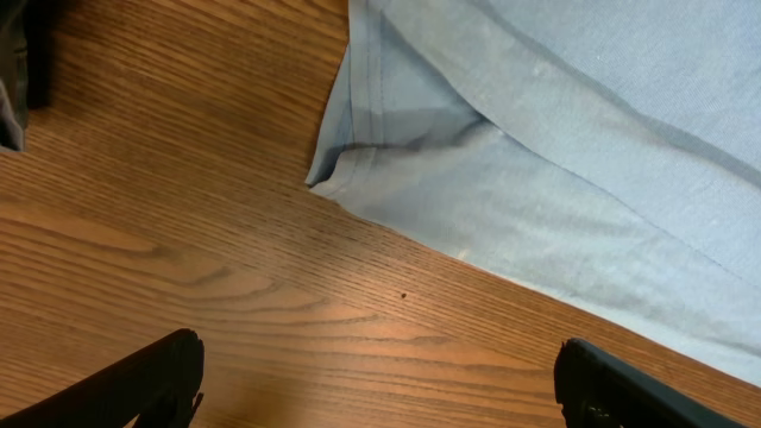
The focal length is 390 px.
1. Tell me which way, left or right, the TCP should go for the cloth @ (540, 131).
Right for the cloth @ (540, 131).
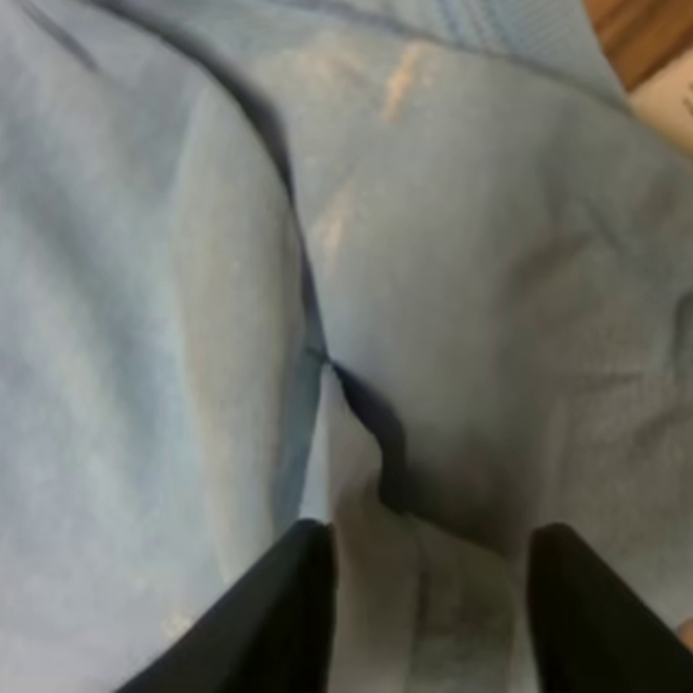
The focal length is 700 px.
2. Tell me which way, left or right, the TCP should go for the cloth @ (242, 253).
Left for the cloth @ (242, 253).
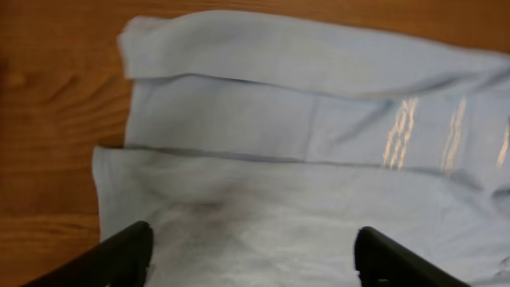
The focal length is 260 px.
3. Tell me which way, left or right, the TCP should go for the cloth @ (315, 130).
Right for the cloth.
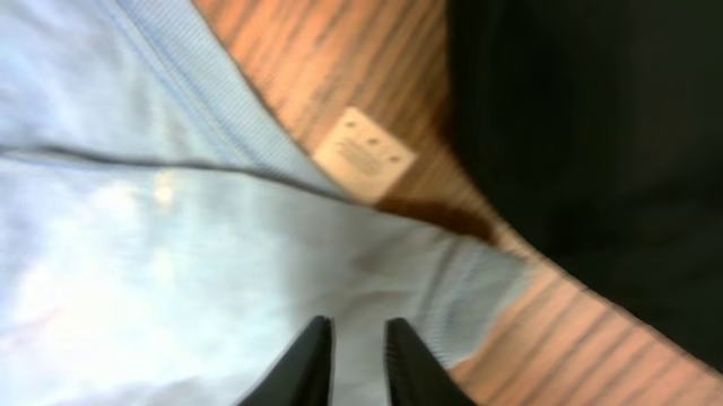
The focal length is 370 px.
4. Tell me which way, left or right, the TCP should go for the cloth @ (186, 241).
Left for the cloth @ (186, 241).
